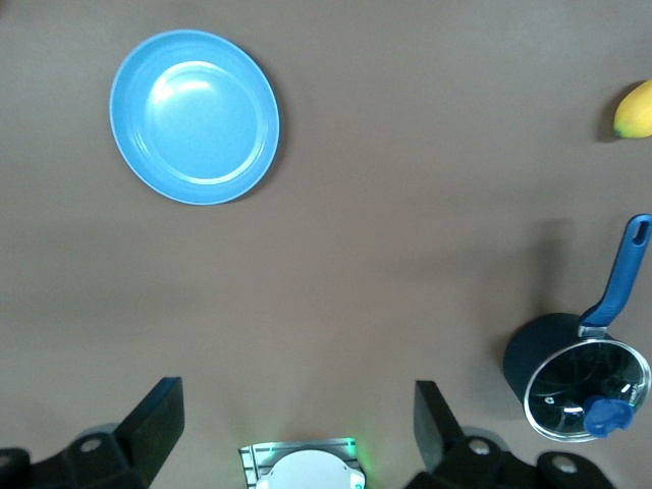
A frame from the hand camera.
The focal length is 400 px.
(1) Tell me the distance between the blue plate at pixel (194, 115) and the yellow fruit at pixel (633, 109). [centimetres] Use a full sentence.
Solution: Taking depth into account, the blue plate at pixel (194, 115) and the yellow fruit at pixel (633, 109) are 52.9 centimetres apart.
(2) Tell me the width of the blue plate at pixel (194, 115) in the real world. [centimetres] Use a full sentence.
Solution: Edge to edge, the blue plate at pixel (194, 115) spans 20.3 centimetres.
